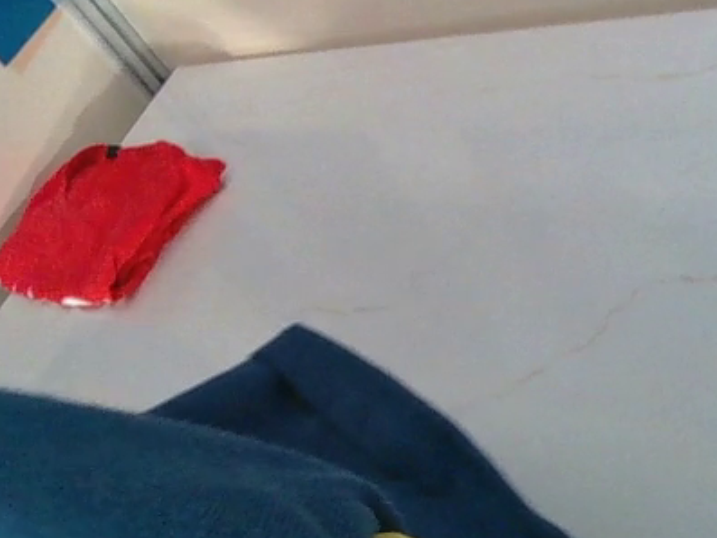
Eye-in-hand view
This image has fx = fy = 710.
Question: Is it the case that point x=11, y=264 lies farther from the camera than point x=127, y=296?
a. Yes b. No
Answer: a. Yes

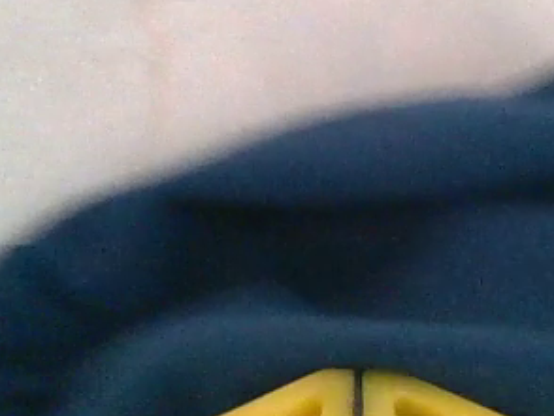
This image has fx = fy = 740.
Question: Is it the case that point x=255, y=63 lies farther from the camera than point x=406, y=337?
a. No b. Yes
Answer: b. Yes

